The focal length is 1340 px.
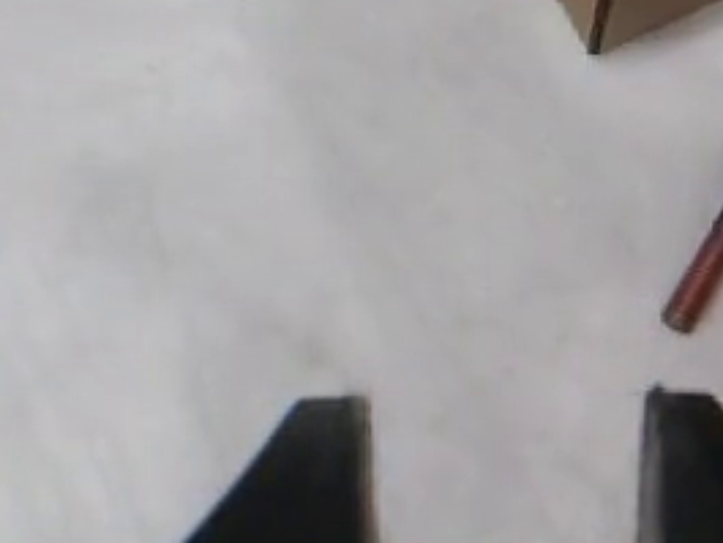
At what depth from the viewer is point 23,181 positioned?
361mm

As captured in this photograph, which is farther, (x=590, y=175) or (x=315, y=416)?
(x=590, y=175)

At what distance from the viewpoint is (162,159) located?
36.0cm

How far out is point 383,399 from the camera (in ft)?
1.122

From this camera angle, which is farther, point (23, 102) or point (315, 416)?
point (23, 102)

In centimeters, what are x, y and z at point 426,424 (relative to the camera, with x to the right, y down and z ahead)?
(1.6, 3.8, 34.0)

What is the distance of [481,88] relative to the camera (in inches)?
14.20

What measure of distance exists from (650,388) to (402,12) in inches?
4.80

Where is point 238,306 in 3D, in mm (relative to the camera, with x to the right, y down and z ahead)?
(-31, 9, 350)

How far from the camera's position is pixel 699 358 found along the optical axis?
0.339 m

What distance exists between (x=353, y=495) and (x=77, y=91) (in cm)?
28.2

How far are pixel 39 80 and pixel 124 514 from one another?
11.6cm

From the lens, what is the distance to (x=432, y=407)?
1.118 feet

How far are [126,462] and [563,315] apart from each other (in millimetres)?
113

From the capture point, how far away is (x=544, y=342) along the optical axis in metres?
0.343

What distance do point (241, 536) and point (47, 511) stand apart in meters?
0.258

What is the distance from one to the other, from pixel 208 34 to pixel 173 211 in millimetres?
51

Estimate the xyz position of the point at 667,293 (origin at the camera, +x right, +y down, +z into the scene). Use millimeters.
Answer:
(79, 6, 344)

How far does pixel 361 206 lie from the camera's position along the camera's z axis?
1.163ft

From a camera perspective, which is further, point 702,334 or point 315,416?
point 702,334

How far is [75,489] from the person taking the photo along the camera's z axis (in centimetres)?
34.1
